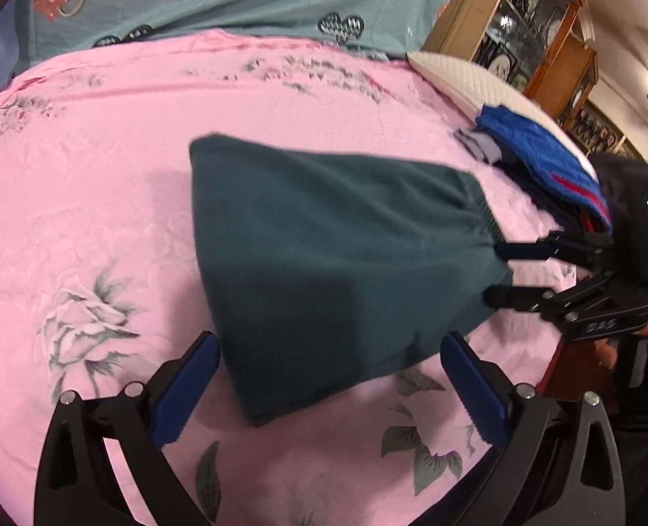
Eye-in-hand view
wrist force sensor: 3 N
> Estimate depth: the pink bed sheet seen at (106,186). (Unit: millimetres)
168 millimeters.
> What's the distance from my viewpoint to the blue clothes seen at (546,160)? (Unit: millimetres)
400 millimeters.
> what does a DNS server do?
It translates domain names into IP addresses so computers can find each other on a network.
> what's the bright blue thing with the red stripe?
a folded piece of clothing
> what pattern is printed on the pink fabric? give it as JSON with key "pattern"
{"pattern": "floral"}
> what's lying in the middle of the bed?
It's a folded dark green garment with what looks like an elastic waistband.
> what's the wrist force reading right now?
The wrist force sensor reads 3 N.
